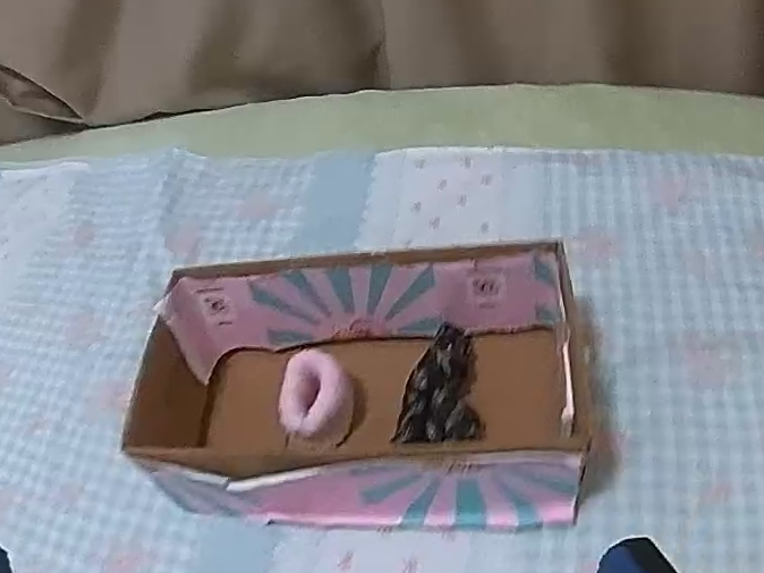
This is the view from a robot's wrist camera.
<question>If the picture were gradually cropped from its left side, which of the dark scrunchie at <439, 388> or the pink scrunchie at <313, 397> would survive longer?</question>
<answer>The dark scrunchie</answer>
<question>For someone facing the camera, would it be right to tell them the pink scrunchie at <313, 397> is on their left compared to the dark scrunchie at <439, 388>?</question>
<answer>No</answer>
